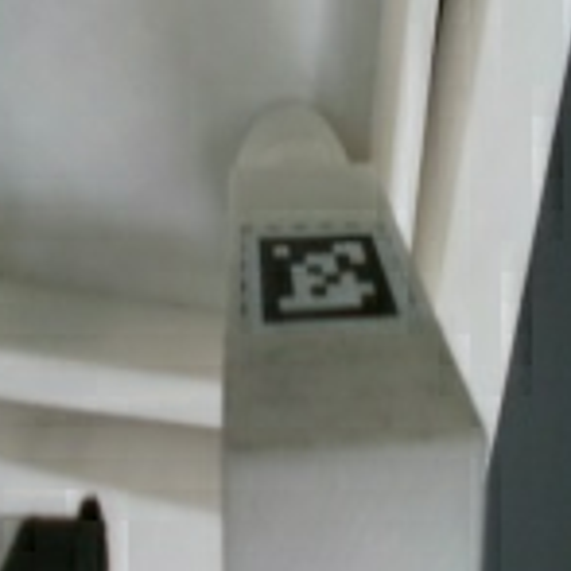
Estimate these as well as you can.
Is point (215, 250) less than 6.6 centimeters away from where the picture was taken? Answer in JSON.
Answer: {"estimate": false}
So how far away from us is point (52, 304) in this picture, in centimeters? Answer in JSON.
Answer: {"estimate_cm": 15.7}
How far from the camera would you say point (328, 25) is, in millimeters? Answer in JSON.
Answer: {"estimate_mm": 154}
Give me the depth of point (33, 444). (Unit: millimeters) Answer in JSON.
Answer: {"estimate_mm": 145}
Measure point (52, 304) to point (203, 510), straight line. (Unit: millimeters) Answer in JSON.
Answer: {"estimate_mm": 48}
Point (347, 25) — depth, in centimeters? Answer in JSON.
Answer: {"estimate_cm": 15.5}
